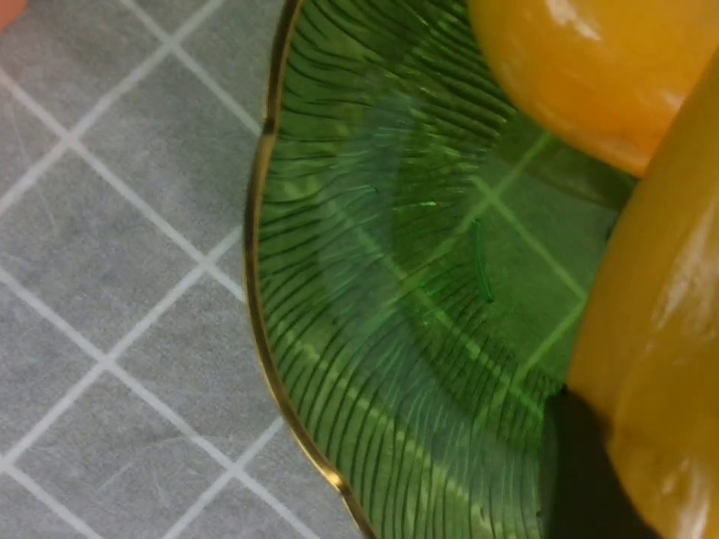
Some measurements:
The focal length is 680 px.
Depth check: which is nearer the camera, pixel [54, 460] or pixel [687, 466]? Pixel [687, 466]
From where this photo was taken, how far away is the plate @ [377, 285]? 211 millimetres
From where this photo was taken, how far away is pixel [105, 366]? 203 millimetres
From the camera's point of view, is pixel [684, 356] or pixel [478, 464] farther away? Pixel [478, 464]
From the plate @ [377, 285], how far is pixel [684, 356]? 123 millimetres
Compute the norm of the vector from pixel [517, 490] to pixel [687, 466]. 132 millimetres
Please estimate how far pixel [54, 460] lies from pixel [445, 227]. 134 millimetres
